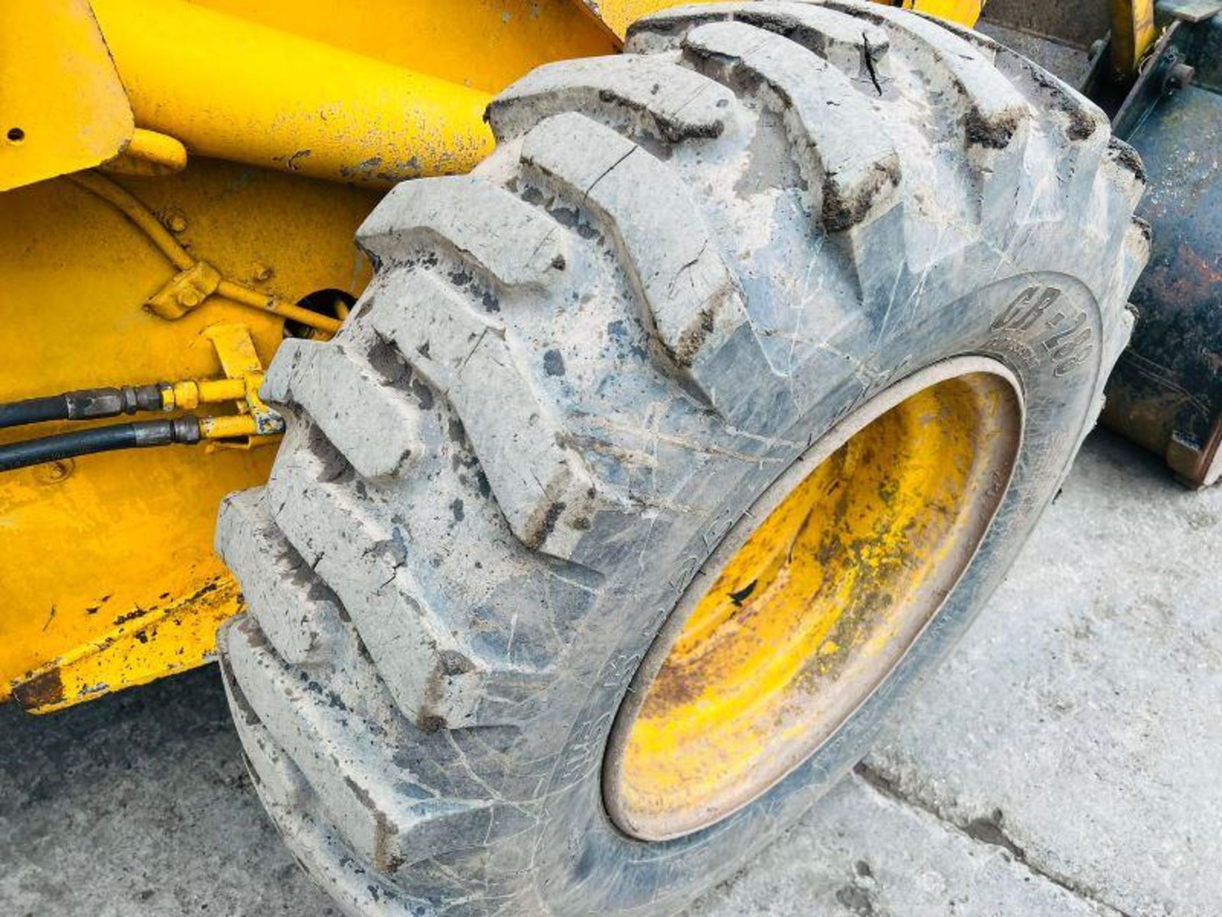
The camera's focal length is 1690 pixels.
In this image, the depth of the yellow wheel rim is roughly 1.86 meters.
The Euclidean distance from the yellow wheel rim at pixel (813,600) to the point at (694,422) measures 0.62 meters.
The camera's distance to the point at (181,74) comes out to 1.38 meters.
The point at (694,422) has a depth from the camera of 1.29 meters.
Between the point at (1135,411) and the point at (900,74), the lens is nearest to the point at (900,74).
Between the point at (181,74) and the point at (1135,411), the distance is 1.49 meters.
